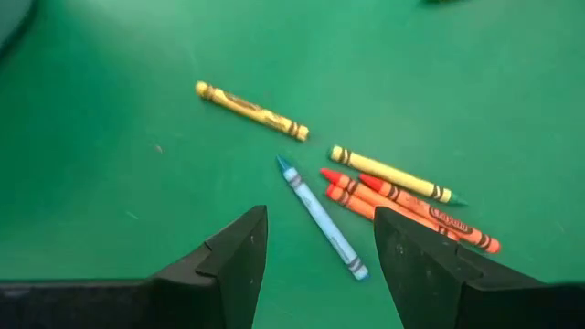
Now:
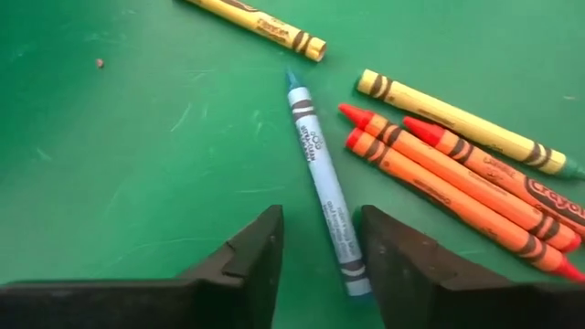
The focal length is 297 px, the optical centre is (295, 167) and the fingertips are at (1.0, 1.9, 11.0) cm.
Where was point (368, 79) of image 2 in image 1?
[337, 152]
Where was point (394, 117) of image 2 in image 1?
[353, 175]
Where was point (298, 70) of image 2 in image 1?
[292, 147]
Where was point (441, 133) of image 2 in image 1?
[381, 183]
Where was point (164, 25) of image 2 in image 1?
[200, 119]
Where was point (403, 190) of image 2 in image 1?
[363, 221]
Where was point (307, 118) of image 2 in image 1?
[301, 188]
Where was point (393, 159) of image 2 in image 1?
[355, 202]
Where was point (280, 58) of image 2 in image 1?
[280, 139]
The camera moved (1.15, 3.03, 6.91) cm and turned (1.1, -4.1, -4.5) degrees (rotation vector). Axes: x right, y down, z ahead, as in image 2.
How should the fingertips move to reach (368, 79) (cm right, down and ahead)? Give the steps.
In image 1: (337, 152)
Lens distortion: small
Without the rotation = (337, 152) rotated by (-1.1, 4.1, 4.5) degrees = (360, 162)
Shift in y = 162 - 79 = 83 px
Pixels from centre = 162 - 167 = -5 px
Depth = (focal length · move down - pixels from centre · move ahead) / shift = (297 · 3.03 - (-5) · 6.91) / 83 = (899.91 - (-34.55)) / 83 = 934.46 / 83 = 11.3 cm
Right of the camera = (x - centre x) · depth / focal length = (368 - 295) · 11.3 / 297 = 2.8 cm
Down from the camera = (y - centre y) · depth / focal length = (79 - 167) · 11.3 / 297 = -3.3 cm
From the fingertips = (right, down, depth) - fingertips = (2.8, -3.3, 11.3) - (1.0, 1.9, 11.0) = (1.8, -5.2, 0.3) cm
If I closed now, would that point be between the fingertips? no
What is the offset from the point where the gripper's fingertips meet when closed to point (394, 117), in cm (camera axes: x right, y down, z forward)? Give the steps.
In image 1: (353, 175)
Lens distortion: small
Without the rotation = (353, 175) rotated by (-1.1, 4.1, 4.5) degrees = (374, 186)
Shift in y = 186 - 117 = 69 px
Pixels from centre = 186 - 167 = 19 px
Depth = (focal length · move down - pixels from centre · move ahead) / shift = (297 · 3.03 - 19 · 6.91) / 69 = (899.91 - 131.29) / 69 = 768.62 / 69 = 11.1 cm
Right of the camera = (x - centre x) · depth / focal length = (394 - 295) · 11.1 / 297 = 3.7 cm
Down from the camera = (y - centre y) · depth / focal length = (117 - 167) · 11.1 / 297 = -1.9 cm
From the fingertips = (right, down, depth) - fingertips = (3.7, -1.9, 11.1) - (1.0, 1.9, 11.0) = (2.7, -3.8, 0.1) cm
If I closed now, would that point be between the fingertips? no
